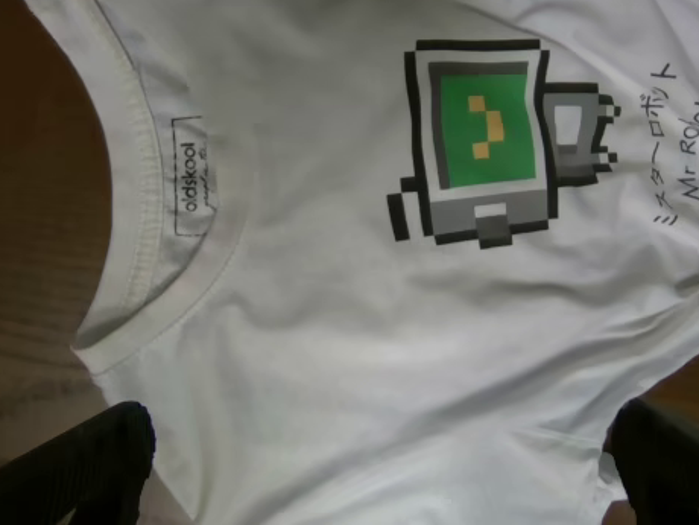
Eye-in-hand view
| the white T-shirt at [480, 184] distance (gripper tips) | 20.4 centimeters |
